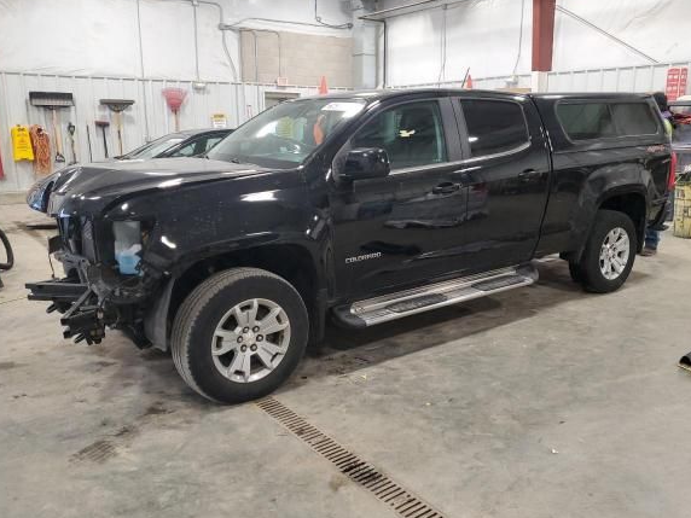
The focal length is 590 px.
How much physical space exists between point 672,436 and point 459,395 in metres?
1.11

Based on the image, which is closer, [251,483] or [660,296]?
[251,483]

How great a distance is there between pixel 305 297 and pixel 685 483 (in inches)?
86.0

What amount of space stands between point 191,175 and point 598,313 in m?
3.49

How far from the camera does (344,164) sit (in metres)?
3.42

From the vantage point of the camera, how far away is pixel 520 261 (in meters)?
4.67

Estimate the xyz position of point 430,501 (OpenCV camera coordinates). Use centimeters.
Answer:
(36, 103, 250)

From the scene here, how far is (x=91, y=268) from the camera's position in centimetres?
308

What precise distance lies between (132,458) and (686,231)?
26.4 feet

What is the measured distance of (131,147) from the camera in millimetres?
12862

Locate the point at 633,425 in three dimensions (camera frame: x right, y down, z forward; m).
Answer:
(1.52, 0.88, 3.10)

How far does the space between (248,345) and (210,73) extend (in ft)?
38.9

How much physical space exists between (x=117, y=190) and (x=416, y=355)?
2.18m

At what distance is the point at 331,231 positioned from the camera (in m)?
3.50

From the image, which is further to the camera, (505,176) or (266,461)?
(505,176)

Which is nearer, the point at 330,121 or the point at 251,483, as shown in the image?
the point at 251,483

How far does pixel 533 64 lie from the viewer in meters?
11.7

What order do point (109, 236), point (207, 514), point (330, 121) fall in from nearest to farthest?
point (207, 514) < point (109, 236) < point (330, 121)

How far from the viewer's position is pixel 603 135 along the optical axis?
16.5 ft

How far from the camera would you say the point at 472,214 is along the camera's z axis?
4.14 meters

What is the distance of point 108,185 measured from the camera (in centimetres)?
313

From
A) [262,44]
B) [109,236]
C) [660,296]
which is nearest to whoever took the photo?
[109,236]

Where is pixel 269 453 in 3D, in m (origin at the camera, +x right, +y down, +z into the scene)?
(-0.37, 0.94, 2.88)
